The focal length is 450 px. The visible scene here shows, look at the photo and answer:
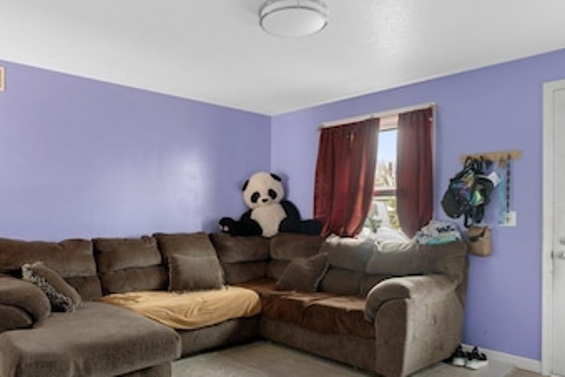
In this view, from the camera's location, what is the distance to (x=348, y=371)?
3.17 metres

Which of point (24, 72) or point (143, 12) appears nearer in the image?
point (143, 12)

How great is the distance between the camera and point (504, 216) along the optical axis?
3.49m

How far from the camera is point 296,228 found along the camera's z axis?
494 cm

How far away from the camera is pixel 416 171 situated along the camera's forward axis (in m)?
4.05

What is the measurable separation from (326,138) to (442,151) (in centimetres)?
133

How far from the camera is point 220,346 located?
3.69m

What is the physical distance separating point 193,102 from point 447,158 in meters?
2.65

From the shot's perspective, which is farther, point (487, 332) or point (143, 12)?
point (487, 332)

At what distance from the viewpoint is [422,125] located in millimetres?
4012

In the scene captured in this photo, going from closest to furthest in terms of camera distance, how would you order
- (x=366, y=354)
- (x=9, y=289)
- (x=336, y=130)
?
(x=9, y=289) < (x=366, y=354) < (x=336, y=130)

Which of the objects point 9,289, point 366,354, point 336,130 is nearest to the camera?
point 9,289

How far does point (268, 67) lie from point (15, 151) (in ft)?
7.18

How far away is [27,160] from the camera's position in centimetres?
370

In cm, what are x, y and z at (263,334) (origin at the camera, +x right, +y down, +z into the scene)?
(-17, 131, 390)

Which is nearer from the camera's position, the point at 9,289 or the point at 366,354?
the point at 9,289

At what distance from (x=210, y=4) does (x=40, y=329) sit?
2119 millimetres

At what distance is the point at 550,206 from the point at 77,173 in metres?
3.84

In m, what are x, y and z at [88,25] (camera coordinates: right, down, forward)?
(-1.28, -1.06, 2.99)

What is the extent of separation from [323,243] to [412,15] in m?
2.38

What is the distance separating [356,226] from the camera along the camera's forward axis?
4.50m

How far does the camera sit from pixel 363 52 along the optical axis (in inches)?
136

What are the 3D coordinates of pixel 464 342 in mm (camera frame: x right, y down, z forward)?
(1499, 1285, 3645)
